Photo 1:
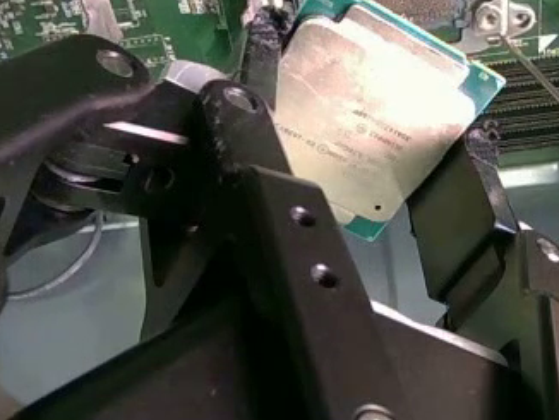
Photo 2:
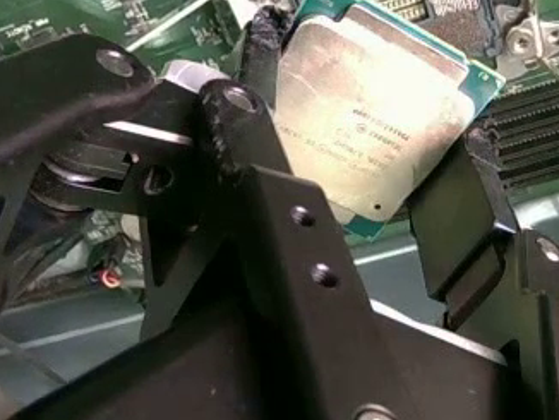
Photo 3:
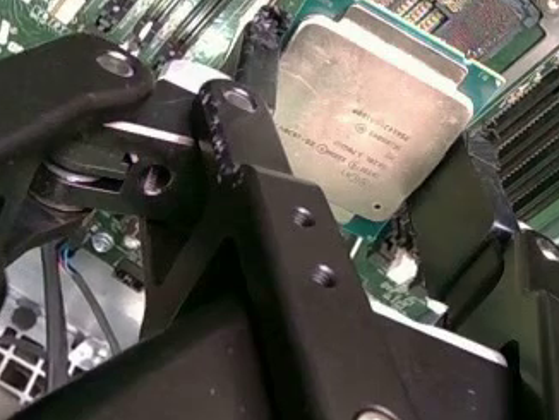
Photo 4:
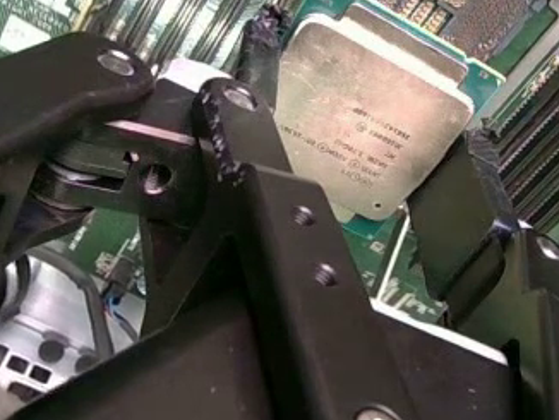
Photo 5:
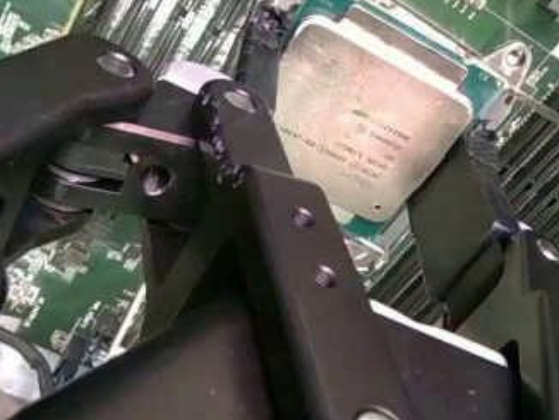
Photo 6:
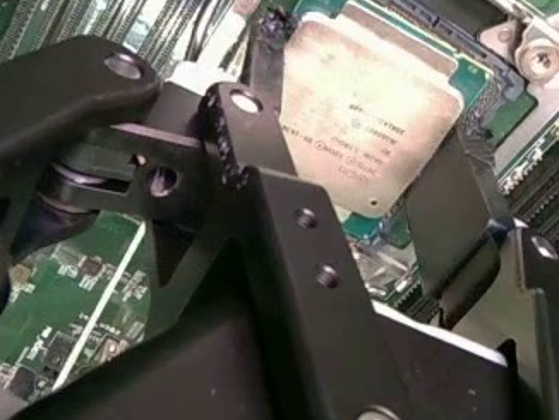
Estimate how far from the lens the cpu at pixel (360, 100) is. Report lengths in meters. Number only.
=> 0.143
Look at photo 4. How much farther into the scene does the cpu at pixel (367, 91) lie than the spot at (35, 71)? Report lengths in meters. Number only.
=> 0.044
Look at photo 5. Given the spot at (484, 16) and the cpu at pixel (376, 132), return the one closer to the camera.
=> cpu at pixel (376, 132)
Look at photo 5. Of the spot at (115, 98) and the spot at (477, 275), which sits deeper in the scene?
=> spot at (477, 275)
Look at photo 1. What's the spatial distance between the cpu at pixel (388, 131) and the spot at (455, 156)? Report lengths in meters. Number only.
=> 0.016
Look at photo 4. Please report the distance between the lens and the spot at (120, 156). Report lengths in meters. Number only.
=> 0.107
